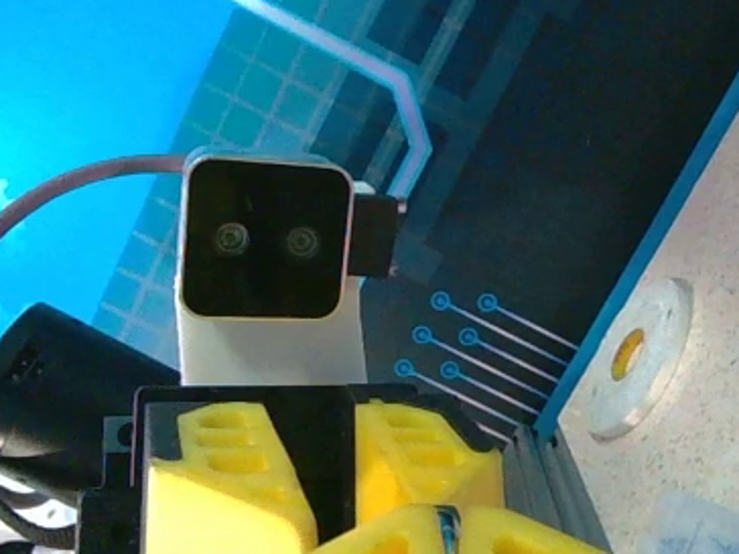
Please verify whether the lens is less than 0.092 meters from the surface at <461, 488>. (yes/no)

no

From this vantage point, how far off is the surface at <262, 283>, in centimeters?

21.3 centimeters

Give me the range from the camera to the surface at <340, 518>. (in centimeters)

20.5 centimeters

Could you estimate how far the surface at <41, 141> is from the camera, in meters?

0.721 meters

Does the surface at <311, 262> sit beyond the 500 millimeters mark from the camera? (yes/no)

no

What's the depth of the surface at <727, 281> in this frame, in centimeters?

49.1 centimeters

